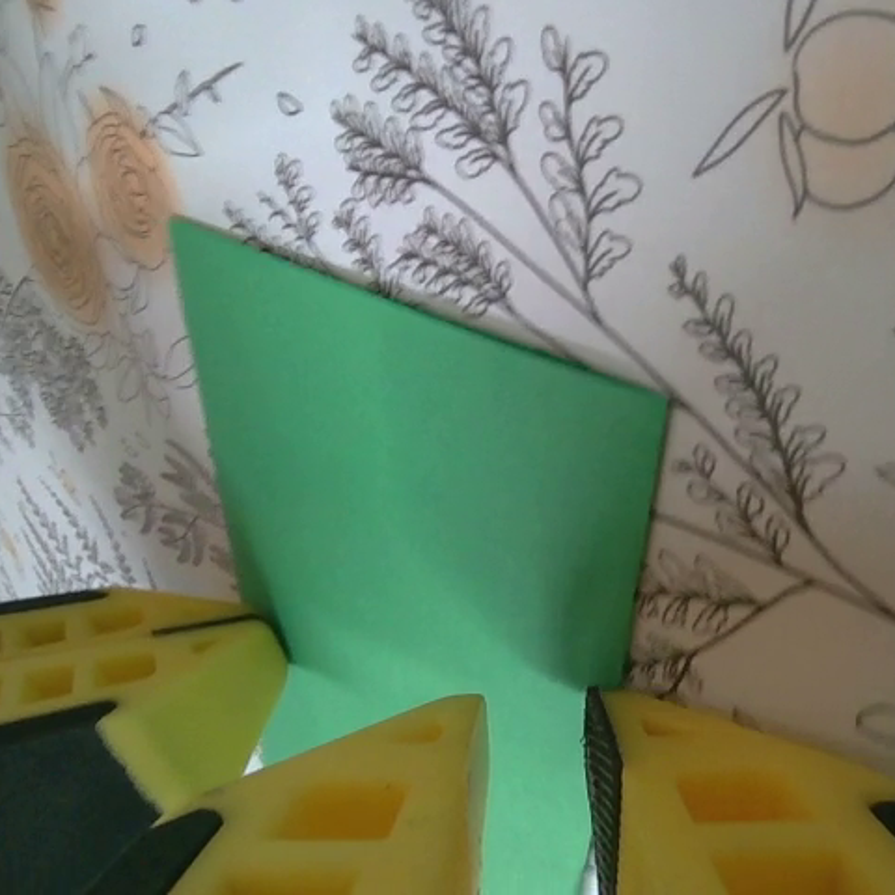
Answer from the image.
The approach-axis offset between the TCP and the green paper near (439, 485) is 2 cm.
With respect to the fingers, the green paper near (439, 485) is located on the left.
